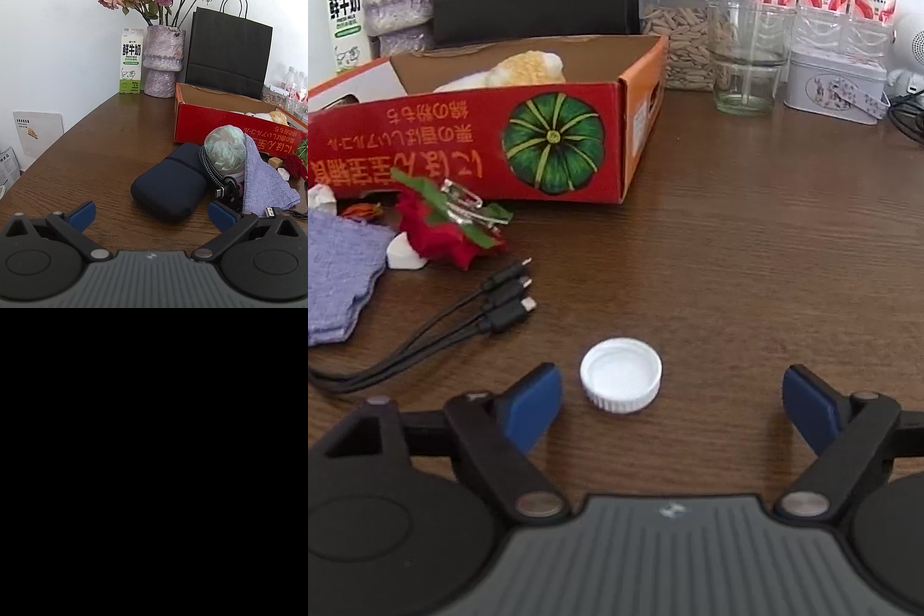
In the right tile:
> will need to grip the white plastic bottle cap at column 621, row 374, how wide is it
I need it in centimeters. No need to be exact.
3cm
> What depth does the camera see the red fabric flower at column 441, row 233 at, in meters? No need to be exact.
0.20m
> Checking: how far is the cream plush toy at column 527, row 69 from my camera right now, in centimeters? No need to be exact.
27cm
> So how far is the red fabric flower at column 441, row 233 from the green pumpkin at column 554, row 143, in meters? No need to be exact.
0.08m
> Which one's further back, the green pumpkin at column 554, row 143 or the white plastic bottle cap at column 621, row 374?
the green pumpkin
